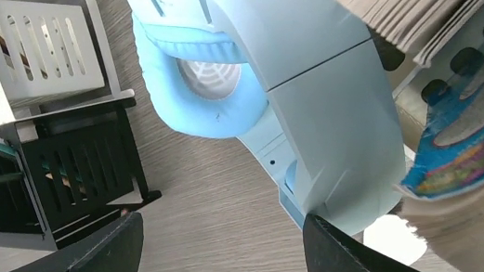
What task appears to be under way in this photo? A gripper appears to be reaching toward items on a wood-grain surface, possibly to handle one of them.
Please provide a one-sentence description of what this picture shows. The picture shows a wood-grain surface with slotted black and white containers on the left, a pale blue object in the middle, and a blurred, multicoloured glossy item on the right, with dark gripper fingers at the bottom edge.
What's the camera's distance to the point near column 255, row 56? 120 millimetres.
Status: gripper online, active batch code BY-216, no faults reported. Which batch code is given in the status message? BY-216
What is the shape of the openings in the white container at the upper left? Elongated slots
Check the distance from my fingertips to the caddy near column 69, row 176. 198 millimetres.
